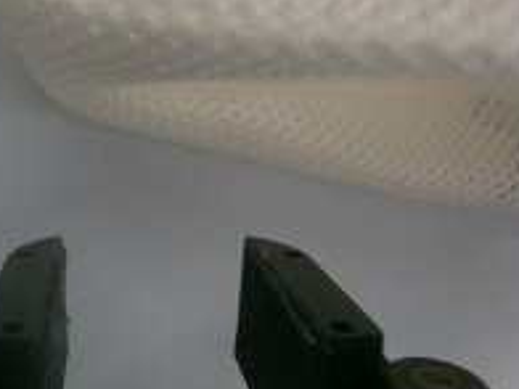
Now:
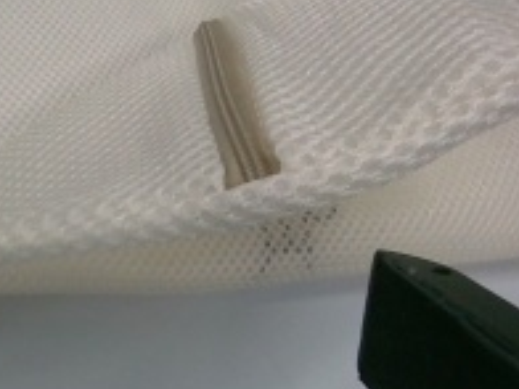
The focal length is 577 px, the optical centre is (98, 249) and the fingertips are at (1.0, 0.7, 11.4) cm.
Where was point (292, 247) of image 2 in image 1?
out of view
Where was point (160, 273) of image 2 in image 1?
[385, 162]
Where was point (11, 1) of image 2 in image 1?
out of view
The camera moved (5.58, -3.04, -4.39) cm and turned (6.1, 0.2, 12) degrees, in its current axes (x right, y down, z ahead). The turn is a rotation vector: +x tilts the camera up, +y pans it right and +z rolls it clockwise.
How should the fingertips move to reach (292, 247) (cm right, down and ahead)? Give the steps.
Match in image 1: out of view, so can't triangulate
Depth by eye ≈ 21.9 cm
Right of the camera = (x - centre x) * depth / focal length = (292 - 98) * 21.9 / 577 = 7.4 cm
Down from the camera = (y - centre y) * depth / focal length = (247 - 249) * 21.9 / 577 = -0.1 cm
From the fingertips = (right, down, depth) - fingertips = (7.4, -0.1, 21.9) - (1.0, 0.7, 11.4) = (6.4, -0.8, 10.5) cm
If I closed now, would that point be between the fingertips? no
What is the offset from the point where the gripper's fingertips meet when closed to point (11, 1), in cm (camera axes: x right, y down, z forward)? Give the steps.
Match in image 1: out of view, so can't triangulate
Depth by eye ≈ 26.5 cm
Right of the camera = (x - centre x) * depth / focal length = (11 - 98) * 26.5 / 577 = -4.0 cm
Down from the camera = (y - centre y) * depth / focal length = (1 - 249) * 26.5 / 577 = -11.4 cm
From the fingertips = (right, down, depth) - fingertips = (-4.0, -11.4, 26.5) - (1.0, 0.7, 11.4) = (-5.0, -12.1, 15.1) cm
If I closed now, would that point be between the fingertips? no
